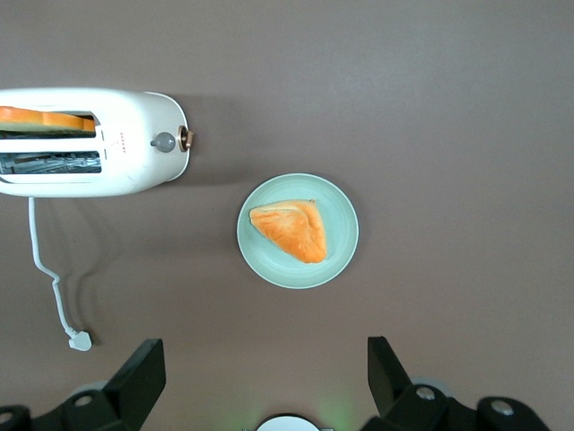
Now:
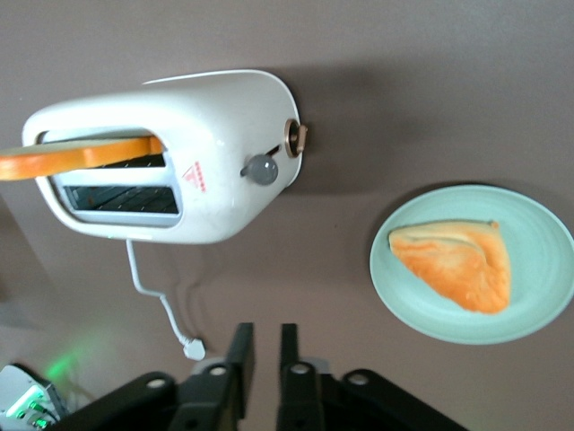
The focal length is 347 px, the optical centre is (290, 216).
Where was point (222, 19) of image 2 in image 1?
[134, 58]
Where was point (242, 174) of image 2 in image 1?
[151, 145]
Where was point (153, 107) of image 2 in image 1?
[94, 96]
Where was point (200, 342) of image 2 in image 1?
[87, 334]
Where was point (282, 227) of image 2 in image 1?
[171, 212]
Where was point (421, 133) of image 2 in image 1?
[267, 142]
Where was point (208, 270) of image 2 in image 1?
[102, 257]
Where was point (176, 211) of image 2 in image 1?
[99, 170]
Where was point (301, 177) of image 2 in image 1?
[187, 172]
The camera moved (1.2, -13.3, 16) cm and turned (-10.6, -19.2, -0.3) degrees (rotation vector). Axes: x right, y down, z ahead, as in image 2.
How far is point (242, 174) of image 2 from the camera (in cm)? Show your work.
Same point in image 1: (151, 145)
Lens distortion: small
Corrected for the turn = (151, 145) rotated by (10.6, 19.2, 0.3) degrees = (271, 82)
Parallax in y = 82 − 174 = -92 px
Pixels from centre = 82 − 216 = -134 px
Depth = (focal length × move down − pixels from centre × move ahead) ÷ parallax = (347 × (-13.3) − (-134) × 16) ÷ (-92) = (-4615.1 − (-2144)) ÷ (-92) = -2471.1 ÷ (-92) = 26.9 cm
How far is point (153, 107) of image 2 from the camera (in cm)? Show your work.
Same point in image 1: (94, 96)
Lens distortion: small
Corrected for the turn = (94, 96) rotated by (10.6, 19.2, 0.3) degrees = (219, 37)
Parallax in y = 37 − 107 = -70 px
Pixels from centre = 37 − 216 = -179 px
Depth = (focal length × move down − pixels from centre × move ahead) ÷ parallax = (347 × (-13.3) − (-179) × 16) ÷ (-70) = (-4615.1 − (-2864)) ÷ (-70) = -1751.1 ÷ (-70) = 25.0 cm
